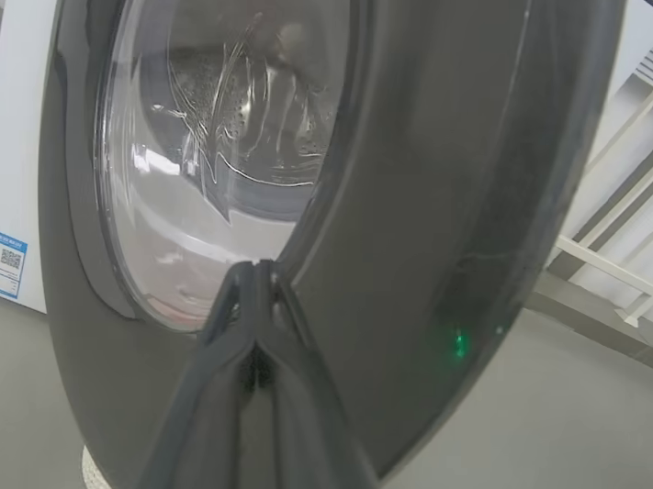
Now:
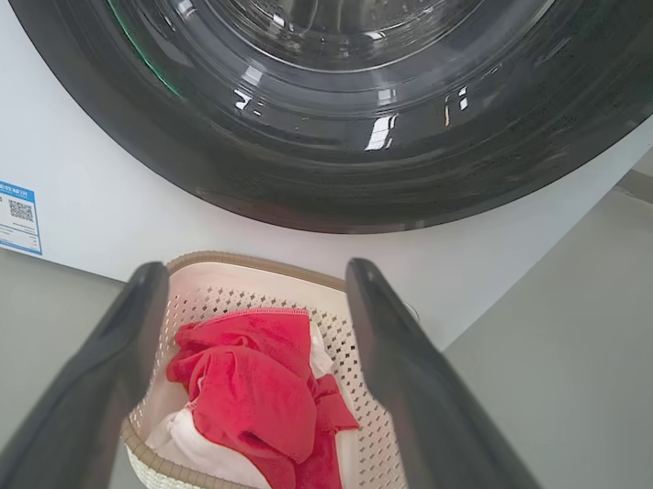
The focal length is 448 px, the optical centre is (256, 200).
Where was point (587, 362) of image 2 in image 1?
[460, 431]
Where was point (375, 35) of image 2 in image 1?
[304, 162]
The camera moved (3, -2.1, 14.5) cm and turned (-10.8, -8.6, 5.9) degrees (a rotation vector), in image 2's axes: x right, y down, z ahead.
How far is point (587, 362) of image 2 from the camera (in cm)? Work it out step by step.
Same point in image 1: (460, 431)
Lens distortion: too large to triangulate
Estimated depth: about 67.1 cm
